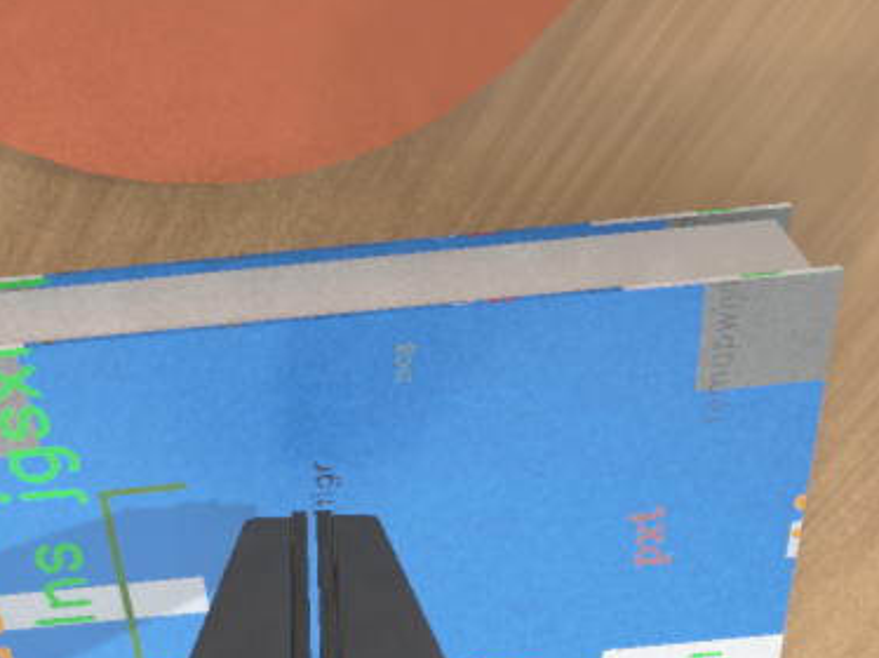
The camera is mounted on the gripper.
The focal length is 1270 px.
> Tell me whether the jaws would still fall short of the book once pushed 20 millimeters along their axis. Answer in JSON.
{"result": false}
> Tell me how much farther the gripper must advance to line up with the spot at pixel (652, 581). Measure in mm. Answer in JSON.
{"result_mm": 10}
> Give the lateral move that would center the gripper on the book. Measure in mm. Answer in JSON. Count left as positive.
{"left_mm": 32}
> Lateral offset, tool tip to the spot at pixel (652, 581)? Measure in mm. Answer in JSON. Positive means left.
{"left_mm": -45}
